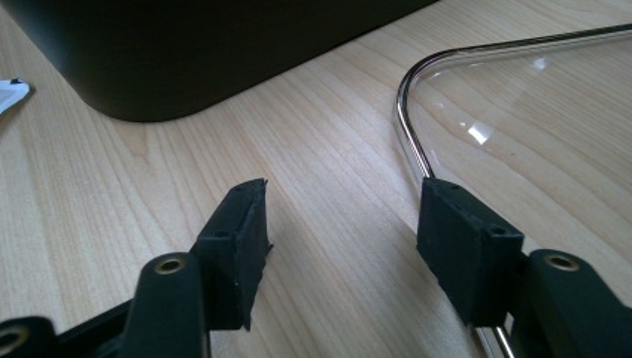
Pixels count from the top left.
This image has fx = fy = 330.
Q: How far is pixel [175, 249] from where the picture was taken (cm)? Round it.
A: 11 cm
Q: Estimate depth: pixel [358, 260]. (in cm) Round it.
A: 10 cm
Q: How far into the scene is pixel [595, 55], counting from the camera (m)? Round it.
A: 0.16 m
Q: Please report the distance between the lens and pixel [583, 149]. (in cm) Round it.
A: 13 cm
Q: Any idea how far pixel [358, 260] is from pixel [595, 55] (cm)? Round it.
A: 16 cm
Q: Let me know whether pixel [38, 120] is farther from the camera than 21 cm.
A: nope
